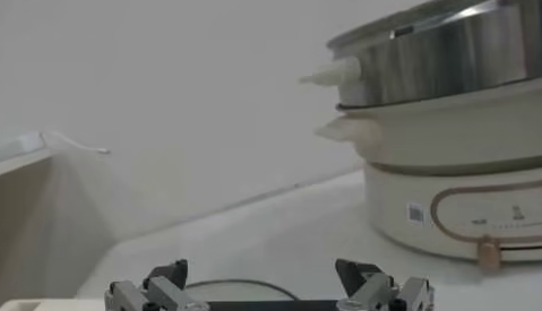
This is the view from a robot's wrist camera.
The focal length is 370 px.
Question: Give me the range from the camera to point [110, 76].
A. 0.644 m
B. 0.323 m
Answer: A

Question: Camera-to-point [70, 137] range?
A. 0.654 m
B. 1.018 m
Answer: A

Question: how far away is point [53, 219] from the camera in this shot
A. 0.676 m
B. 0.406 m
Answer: A

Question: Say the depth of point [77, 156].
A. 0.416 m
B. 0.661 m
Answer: B

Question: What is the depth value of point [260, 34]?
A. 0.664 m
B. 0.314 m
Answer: A

